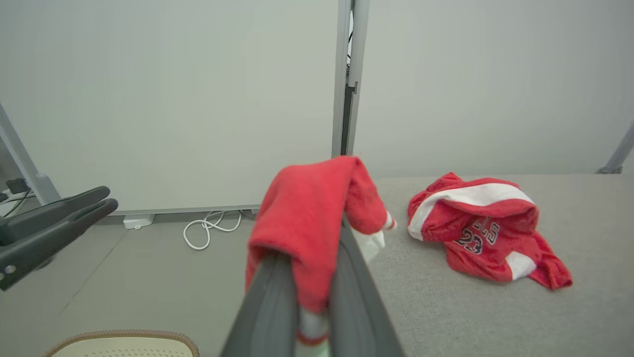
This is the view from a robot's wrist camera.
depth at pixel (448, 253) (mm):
307
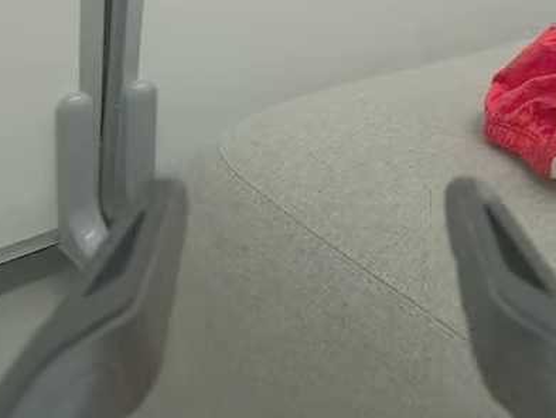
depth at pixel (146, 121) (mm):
788
